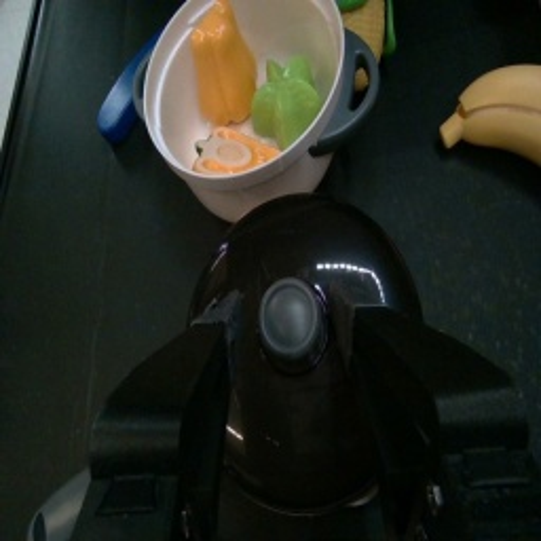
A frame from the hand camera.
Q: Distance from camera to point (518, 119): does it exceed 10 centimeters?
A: yes
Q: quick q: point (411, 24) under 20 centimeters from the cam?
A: no
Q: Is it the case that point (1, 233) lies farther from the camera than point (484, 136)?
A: yes
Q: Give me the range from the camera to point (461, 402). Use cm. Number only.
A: 7.2
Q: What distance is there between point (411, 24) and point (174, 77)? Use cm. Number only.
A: 18.8
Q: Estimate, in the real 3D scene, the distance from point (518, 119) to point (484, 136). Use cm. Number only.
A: 1.8
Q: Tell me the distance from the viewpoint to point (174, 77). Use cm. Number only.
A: 22.5
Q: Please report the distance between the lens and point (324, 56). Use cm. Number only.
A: 20.9
